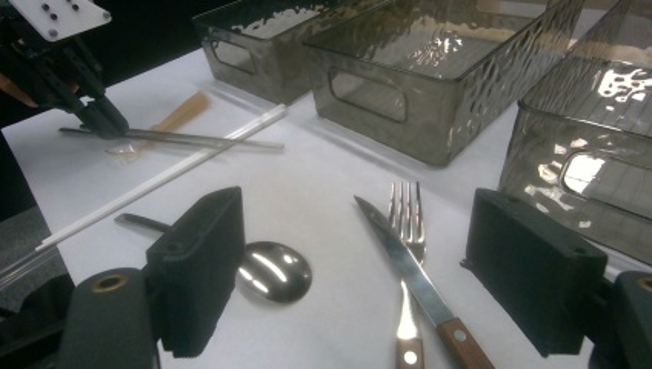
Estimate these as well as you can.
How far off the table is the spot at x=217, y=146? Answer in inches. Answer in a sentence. Its height is 0.0 in.
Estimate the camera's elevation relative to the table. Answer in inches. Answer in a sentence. It's 7.3 in up.
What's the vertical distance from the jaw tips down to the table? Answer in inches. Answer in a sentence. I'd estimate 4.1 in.
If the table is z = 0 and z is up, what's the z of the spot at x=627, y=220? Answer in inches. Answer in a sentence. It's 1.1 in up.
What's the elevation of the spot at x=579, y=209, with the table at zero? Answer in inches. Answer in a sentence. Its height is 0.9 in.
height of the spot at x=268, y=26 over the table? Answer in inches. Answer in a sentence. It's 1.3 in up.
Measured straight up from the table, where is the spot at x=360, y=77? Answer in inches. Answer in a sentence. Its height is 2.4 in.
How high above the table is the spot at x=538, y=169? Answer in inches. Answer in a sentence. Its height is 1.6 in.
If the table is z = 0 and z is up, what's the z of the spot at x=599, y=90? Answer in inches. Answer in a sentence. It's 0.0 in up.
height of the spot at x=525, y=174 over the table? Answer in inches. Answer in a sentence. Its height is 1.3 in.
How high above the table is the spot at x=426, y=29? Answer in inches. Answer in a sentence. Its height is 0.8 in.
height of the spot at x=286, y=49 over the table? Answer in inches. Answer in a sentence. Its height is 2.3 in.
